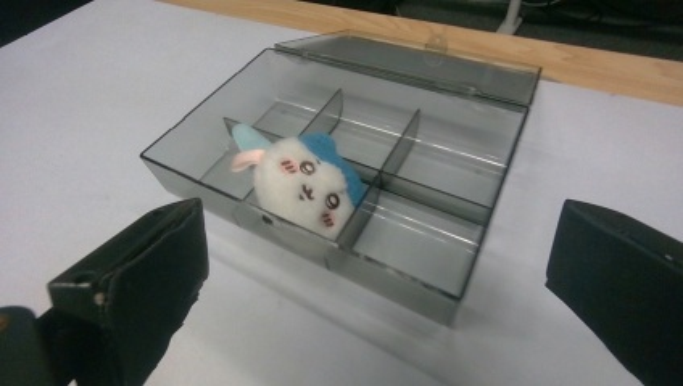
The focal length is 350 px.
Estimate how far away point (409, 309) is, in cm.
17.3
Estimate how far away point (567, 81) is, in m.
0.30
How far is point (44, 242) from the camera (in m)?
0.22
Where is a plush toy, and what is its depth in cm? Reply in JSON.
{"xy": [306, 182], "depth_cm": 17.7}
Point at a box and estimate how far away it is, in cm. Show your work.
Pixel: (421, 110)
Opposite edges: (208, 97), (497, 198)
Apparent size = sqrt((497 - 208)^2 + (198 - 97)^2) = 306 px
Real size: about 19.2 cm
Depth = focal length * real size / apparent size = 350 * 19.2 / 306 = 22.0 cm
